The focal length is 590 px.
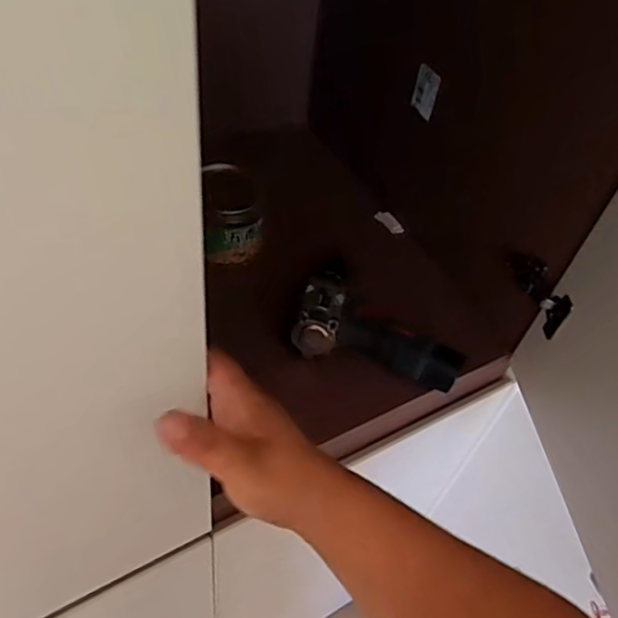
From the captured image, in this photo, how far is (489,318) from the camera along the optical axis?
2.576 feet

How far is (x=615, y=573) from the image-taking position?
564 mm

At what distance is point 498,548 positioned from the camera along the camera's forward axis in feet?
2.715

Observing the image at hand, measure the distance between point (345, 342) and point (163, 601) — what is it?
3.131 ft

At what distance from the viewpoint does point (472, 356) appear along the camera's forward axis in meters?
0.813

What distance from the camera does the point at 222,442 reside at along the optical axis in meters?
0.348

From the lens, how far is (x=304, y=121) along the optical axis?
105.8 cm

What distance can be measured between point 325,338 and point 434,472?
0.366 metres

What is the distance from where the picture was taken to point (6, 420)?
703 millimetres

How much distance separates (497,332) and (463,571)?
43.6 cm

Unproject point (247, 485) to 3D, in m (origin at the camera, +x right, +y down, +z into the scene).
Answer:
(-0.034, 0.106, 0.352)

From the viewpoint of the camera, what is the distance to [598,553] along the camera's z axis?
58.1cm

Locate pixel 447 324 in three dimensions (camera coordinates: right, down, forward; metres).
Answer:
(0.207, 0.024, 0.838)

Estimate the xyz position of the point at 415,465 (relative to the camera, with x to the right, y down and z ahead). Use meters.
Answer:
(0.175, 0.253, 0.919)

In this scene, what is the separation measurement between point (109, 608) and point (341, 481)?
1.174 metres

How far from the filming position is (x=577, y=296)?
0.612 m
